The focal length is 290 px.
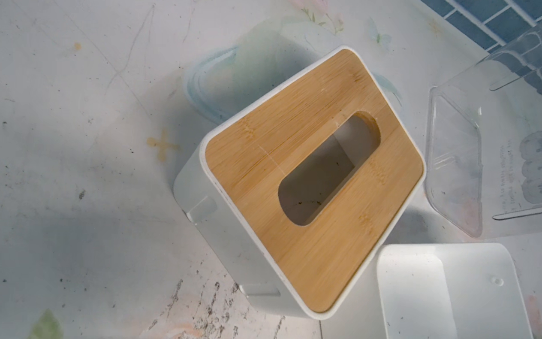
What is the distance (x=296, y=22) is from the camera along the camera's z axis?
32.3 centimetres

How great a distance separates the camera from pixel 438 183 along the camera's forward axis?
0.375 metres

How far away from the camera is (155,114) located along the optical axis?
203 millimetres

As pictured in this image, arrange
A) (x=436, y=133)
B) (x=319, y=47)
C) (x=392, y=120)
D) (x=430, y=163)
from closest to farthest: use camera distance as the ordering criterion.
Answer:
(x=392, y=120), (x=319, y=47), (x=430, y=163), (x=436, y=133)

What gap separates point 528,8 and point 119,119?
25.02 inches

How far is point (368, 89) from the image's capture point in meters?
0.250

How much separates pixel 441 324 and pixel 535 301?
21.6cm

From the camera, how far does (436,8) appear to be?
0.545 metres

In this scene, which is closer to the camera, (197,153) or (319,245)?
(197,153)

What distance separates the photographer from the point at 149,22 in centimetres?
22.6

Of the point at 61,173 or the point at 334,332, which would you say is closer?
the point at 61,173

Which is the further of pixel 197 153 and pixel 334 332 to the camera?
pixel 334 332

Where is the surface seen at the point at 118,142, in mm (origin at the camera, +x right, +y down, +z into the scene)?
(-102, -17, 182)

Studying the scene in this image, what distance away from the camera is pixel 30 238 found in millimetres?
137

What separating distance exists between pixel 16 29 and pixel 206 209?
159mm

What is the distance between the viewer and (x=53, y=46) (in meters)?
0.179

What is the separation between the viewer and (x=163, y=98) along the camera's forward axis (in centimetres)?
21.1

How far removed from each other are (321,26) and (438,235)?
0.818 feet

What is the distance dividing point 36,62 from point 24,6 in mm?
37

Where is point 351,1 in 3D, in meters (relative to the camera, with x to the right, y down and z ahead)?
(0.090, -0.182, 0.393)

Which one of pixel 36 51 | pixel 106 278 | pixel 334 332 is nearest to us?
pixel 106 278

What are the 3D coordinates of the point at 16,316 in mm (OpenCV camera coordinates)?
(-131, 70, 122)

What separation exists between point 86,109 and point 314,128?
0.150 metres
